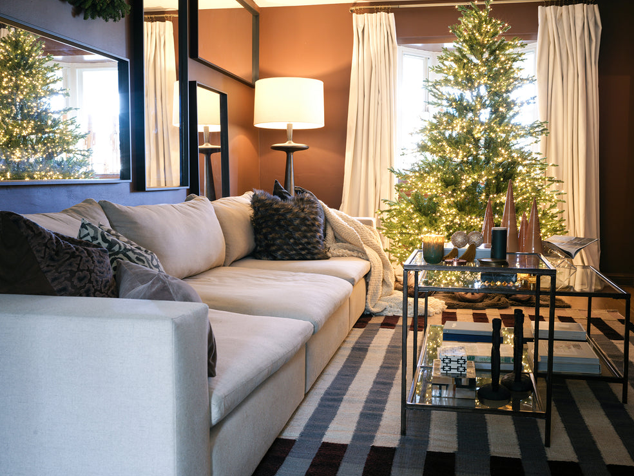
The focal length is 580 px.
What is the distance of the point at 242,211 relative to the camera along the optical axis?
3.61 metres

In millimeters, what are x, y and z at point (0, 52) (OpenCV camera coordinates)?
(-1203, -707, 2232)

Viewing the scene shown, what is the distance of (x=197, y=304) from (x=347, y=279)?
1.84 meters

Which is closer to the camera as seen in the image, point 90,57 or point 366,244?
point 90,57

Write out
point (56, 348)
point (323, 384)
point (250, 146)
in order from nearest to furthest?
point (56, 348)
point (323, 384)
point (250, 146)

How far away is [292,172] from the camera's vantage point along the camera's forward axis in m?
4.86

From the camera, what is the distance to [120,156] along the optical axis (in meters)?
3.12

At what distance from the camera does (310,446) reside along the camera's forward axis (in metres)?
1.92

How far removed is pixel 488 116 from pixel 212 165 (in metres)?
2.11

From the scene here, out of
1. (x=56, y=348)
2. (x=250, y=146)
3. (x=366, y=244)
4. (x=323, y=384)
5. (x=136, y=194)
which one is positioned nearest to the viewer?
(x=56, y=348)

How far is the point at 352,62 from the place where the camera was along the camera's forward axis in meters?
5.41

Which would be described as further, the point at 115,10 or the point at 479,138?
the point at 479,138

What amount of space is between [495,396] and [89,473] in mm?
1307

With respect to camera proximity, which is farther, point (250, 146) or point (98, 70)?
point (250, 146)

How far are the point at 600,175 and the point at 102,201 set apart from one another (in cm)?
430

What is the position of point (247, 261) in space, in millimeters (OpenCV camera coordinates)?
(-416, 142, 3474)

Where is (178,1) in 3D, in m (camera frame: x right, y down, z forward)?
(-0.89, -1.52, 3.77)

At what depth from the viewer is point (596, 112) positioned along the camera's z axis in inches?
196

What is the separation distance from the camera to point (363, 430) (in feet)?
6.71

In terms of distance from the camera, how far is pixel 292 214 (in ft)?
11.6

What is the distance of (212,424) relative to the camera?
4.64ft

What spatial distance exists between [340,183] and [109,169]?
289 cm

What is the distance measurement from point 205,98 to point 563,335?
9.46ft
